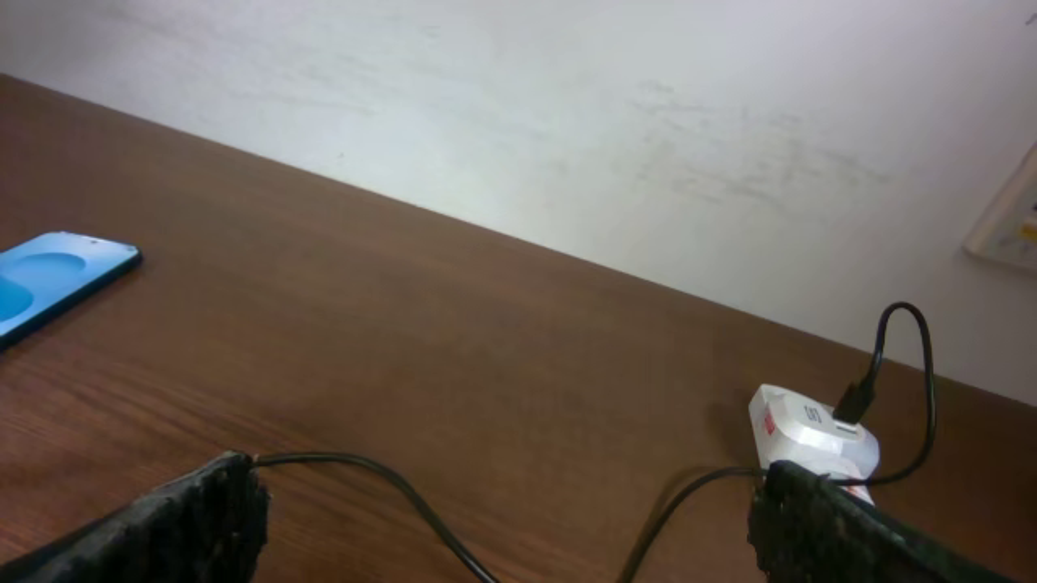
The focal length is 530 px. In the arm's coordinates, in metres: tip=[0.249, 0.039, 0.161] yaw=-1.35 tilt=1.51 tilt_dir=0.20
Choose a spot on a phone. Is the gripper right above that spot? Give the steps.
Phone: at (62, 264)
Spot straight below the gripper: below the image
Error right in the image ≈ -0.300 m
Error up in the image ≈ 0.273 m
Image right, in the arm's axes = (cos(yaw), sin(yaw)) = (cos(-1.35), sin(-1.35)) = (0.219, -0.976)
Image up, in the arm's axes = (-sin(yaw), cos(yaw)) = (0.976, 0.219)
Move = error right × image right + error up × image up = -0.300 × (0.219, -0.976) + 0.273 × (0.976, 0.219) = (0.201, 0.353) m
New position = tip + move = (0.249, 0.039) + (0.201, 0.353) = (0.450, 0.392) m
Length of the move = √(0.201² + 0.353²) = 0.406 m
Lined up (within 0.02 m)? 0.406 ≥ 0.02, so no
